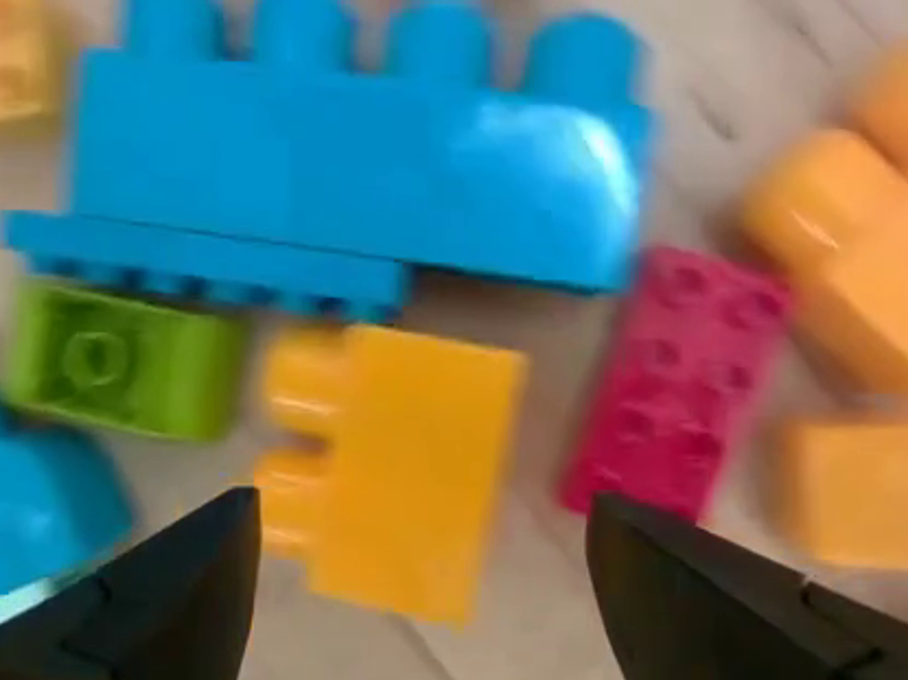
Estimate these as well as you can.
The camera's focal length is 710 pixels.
Check the distance from my fingertips to the long blue block at (340, 154). Roughly is fine.
Approx. 9 centimetres
how far is the small green block at (119, 361) away from the gripper tips
Roughly is fine.
Approx. 10 centimetres
Looking at this frame, should the TCP go left to align with the red block at (677, 370)?
No
How big is the sideways gap from the hand to the orange block at (906, 200), and which way? Roughly is fine.
10 centimetres right
What's the gripper-frame vertical offset between the gripper's line and the orange block at (906, 200)? Roughly is fine.
4 centimetres up
Would the hand remain short of the yellow block at (392, 460) following a 2.9 centimetres forward move along its axis?
Yes
